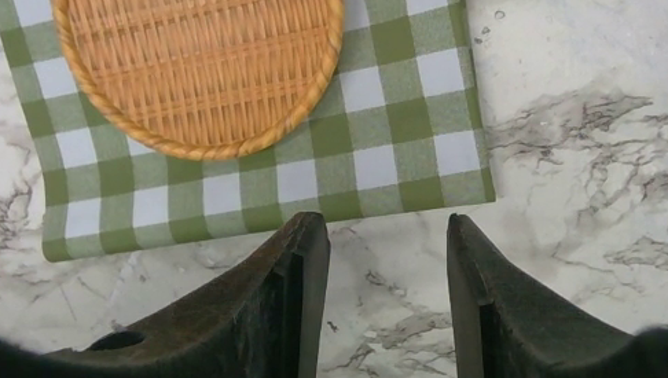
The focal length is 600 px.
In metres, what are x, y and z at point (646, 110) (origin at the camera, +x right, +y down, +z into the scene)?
(0.183, -0.045, 0.326)

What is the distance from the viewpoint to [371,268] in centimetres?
39.6

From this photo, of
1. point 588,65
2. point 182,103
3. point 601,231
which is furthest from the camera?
point 182,103

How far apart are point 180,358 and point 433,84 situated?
0.969 feet

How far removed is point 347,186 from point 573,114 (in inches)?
5.61

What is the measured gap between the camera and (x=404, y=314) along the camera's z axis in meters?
0.40

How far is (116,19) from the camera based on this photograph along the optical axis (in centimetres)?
37.5

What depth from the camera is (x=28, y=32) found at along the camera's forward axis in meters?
0.41

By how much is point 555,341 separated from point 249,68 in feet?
1.04

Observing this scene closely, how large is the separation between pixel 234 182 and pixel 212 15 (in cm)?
10.3

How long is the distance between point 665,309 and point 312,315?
1.039ft

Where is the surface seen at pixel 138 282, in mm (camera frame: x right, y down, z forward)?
(-135, 65, 442)

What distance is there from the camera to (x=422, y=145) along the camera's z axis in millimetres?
353

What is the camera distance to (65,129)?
1.374 ft

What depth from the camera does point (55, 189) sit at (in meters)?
0.43

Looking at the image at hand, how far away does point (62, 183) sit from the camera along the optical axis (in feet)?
1.40

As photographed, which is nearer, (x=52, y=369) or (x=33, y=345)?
(x=52, y=369)

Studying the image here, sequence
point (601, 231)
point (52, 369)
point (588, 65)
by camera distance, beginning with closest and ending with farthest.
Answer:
point (52, 369) → point (588, 65) → point (601, 231)

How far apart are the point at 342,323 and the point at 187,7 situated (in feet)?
0.74

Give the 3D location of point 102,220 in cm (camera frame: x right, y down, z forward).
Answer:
(-15.0, 2.0, 41.3)

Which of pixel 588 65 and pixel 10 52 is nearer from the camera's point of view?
pixel 588 65

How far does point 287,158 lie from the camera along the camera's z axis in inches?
14.92

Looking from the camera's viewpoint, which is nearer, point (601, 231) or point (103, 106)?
point (601, 231)
